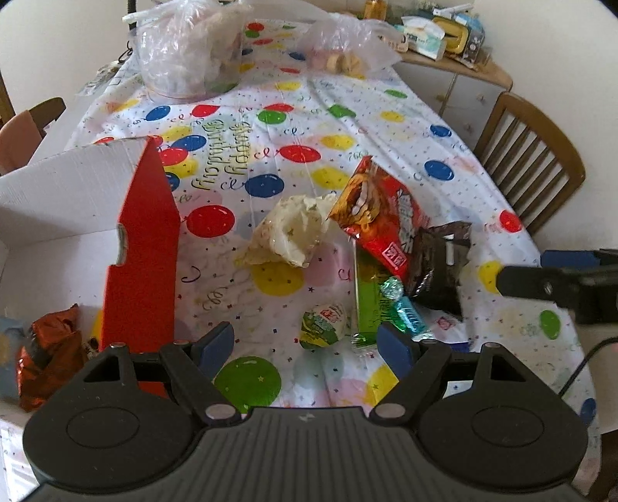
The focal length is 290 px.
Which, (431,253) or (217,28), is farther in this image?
(217,28)

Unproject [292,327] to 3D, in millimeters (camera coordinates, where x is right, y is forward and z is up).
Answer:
(-11, 232, -57)

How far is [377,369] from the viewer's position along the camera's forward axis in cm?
21.8

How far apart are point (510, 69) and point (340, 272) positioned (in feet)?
3.67

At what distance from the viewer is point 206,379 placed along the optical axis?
0.245 feet

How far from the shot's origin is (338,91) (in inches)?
18.72

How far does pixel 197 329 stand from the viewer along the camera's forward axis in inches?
8.77

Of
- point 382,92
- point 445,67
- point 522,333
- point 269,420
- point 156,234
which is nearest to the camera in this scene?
point 269,420

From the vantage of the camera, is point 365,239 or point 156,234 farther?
point 365,239

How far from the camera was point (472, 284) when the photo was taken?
0.27 meters

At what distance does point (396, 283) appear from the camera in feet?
0.75

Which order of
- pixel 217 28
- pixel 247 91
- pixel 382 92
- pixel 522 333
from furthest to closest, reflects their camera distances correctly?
pixel 382 92 → pixel 247 91 → pixel 217 28 → pixel 522 333

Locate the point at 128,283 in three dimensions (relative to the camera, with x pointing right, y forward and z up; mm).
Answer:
(-104, 146, -15)

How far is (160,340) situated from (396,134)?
41.6 cm

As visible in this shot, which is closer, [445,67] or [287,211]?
[287,211]

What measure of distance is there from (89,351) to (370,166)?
0.29 m

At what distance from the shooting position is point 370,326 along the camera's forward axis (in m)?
0.22

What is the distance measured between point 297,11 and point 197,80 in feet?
0.75

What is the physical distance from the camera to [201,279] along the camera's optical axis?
0.25 meters

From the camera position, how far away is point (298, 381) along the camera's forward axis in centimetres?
20.8

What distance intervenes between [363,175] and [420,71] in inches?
27.30

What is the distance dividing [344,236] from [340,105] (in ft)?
0.92

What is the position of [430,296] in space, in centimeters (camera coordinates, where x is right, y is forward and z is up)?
(10.3, 22.3, -3.2)
